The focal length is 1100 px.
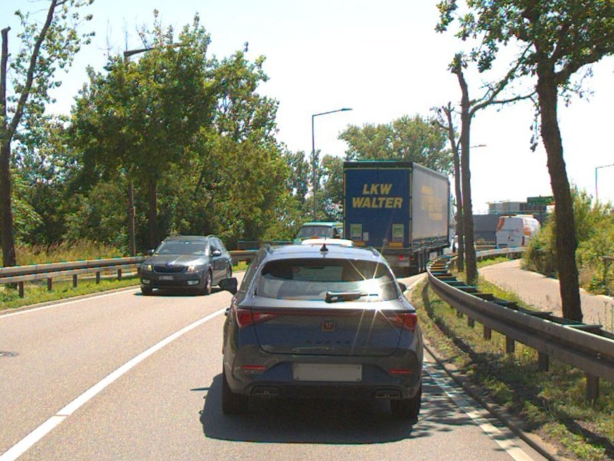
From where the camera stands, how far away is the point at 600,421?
28.0ft

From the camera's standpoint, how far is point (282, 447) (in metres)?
8.16

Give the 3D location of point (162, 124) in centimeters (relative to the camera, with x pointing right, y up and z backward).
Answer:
(-498, 349, -3794)

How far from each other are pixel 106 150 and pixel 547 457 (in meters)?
31.3

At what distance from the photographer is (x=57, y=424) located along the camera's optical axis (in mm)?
8868

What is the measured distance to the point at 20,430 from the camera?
8.53m

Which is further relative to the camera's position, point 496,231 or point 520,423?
point 496,231

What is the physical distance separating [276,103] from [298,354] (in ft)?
174

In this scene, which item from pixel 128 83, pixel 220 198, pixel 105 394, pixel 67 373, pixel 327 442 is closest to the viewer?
pixel 327 442

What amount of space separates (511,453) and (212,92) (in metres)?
30.5

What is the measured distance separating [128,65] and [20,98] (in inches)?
439

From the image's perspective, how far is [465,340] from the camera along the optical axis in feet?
50.0

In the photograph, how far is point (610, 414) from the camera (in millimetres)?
9015

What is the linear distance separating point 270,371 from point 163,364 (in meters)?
4.63

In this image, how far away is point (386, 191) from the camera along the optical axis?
40.5 meters

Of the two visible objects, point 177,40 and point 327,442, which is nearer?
point 327,442

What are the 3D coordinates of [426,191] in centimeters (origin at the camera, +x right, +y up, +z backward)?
(480, 148, -4485)

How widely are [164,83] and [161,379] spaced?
88.6ft

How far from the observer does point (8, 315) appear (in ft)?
65.7

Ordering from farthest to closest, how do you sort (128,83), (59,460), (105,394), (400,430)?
1. (128,83)
2. (105,394)
3. (400,430)
4. (59,460)

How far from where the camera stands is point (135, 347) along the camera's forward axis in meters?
15.0

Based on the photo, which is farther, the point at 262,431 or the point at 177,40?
the point at 177,40

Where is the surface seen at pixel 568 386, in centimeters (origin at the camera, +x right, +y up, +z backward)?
(249, -141, -1068)
